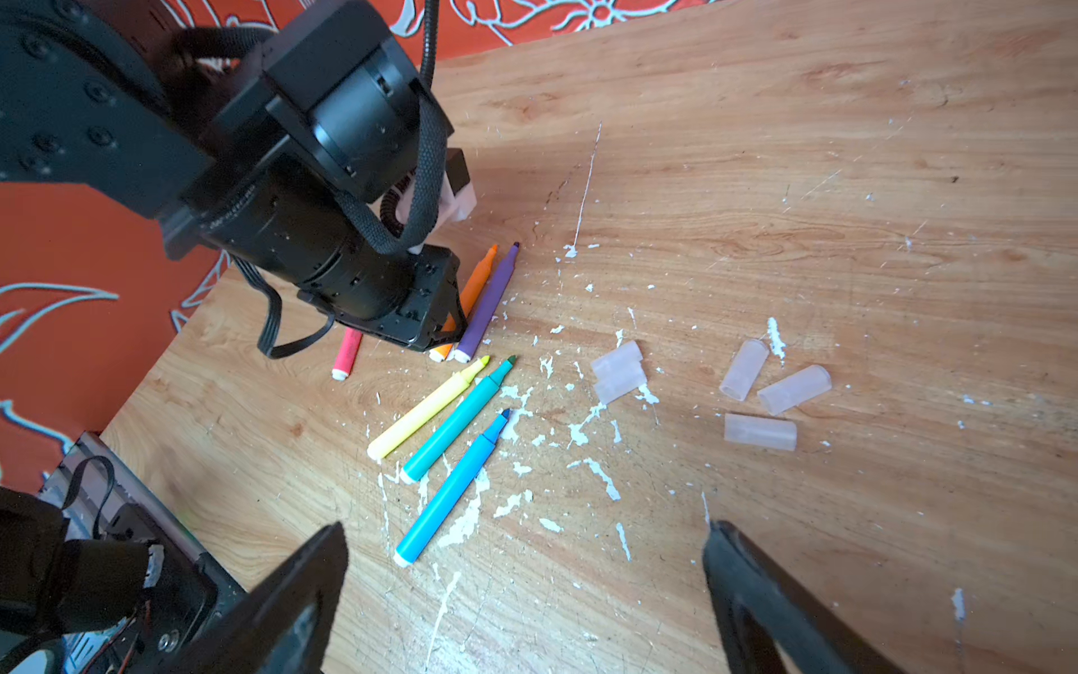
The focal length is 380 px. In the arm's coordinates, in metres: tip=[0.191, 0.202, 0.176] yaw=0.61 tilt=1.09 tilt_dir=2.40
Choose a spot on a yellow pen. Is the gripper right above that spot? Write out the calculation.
Yellow pen: at (458, 382)
Where the gripper would land: (636, 574)
Gap right in the picture ≈ -0.125 m
Gap up in the picture ≈ 0.128 m
Picture right, in the arm's axes = (cos(yaw), sin(yaw)) = (cos(0.61), sin(0.61)) = (0.820, 0.573)
Picture up, in the arm's axes = (-sin(yaw), cos(yaw)) = (-0.573, 0.820)
Move = gap right × picture right + gap up × picture up = -0.125 × (0.820, 0.573) + 0.128 × (-0.573, 0.820) = (-0.176, 0.033) m
New position = tip + move = (0.191, 0.202) + (-0.176, 0.033) = (0.015, 0.235) m
Distance to move = √((-0.176)² + 0.033²) = 0.179 m
Lined up (within 0.02 m)? 0.179 ≥ 0.02, so no
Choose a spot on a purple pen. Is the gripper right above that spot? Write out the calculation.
Purple pen: at (499, 279)
Where the gripper would land: (636, 574)
Gap right in the picture ≈ -0.092 m
Gap up in the picture ≈ 0.223 m
Picture right, in the arm's axes = (cos(yaw), sin(yaw)) = (cos(0.61), sin(0.61)) = (0.820, 0.573)
Picture up, in the arm's axes = (-sin(yaw), cos(yaw)) = (-0.573, 0.820)
Move = gap right × picture right + gap up × picture up = -0.092 × (0.820, 0.573) + 0.223 × (-0.573, 0.820) = (-0.203, 0.130) m
New position = tip + move = (0.191, 0.202) + (-0.203, 0.130) = (-0.012, 0.332) m
Distance to move = √((-0.203)² + 0.130²) = 0.241 m
Lined up (within 0.02 m)? 0.241 ≥ 0.02, so no
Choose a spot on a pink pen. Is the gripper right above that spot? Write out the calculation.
Pink pen: at (350, 347)
Where the gripper would land: (636, 574)
Gap right in the picture ≈ -0.261 m
Gap up in the picture ≈ 0.187 m
Picture right, in the arm's axes = (cos(yaw), sin(yaw)) = (cos(0.61), sin(0.61)) = (0.820, 0.573)
Picture up, in the arm's axes = (-sin(yaw), cos(yaw)) = (-0.573, 0.820)
Move = gap right × picture right + gap up × picture up = -0.261 × (0.820, 0.573) + 0.187 × (-0.573, 0.820) = (-0.321, 0.004) m
New position = tip + move = (0.191, 0.202) + (-0.321, 0.004) = (-0.130, 0.206) m
Distance to move = √((-0.321)² + 0.004²) = 0.321 m
Lined up (within 0.02 m)? 0.321 ≥ 0.02, so no
